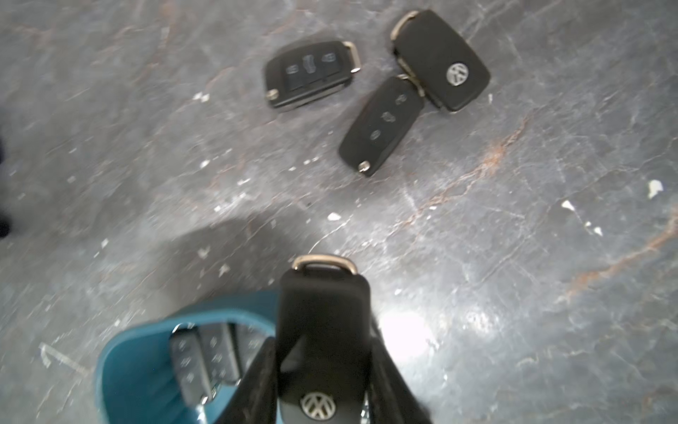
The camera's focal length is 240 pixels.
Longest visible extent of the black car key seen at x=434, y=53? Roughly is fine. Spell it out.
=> seven centimetres
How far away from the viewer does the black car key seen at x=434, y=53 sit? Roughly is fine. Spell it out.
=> fifteen centimetres
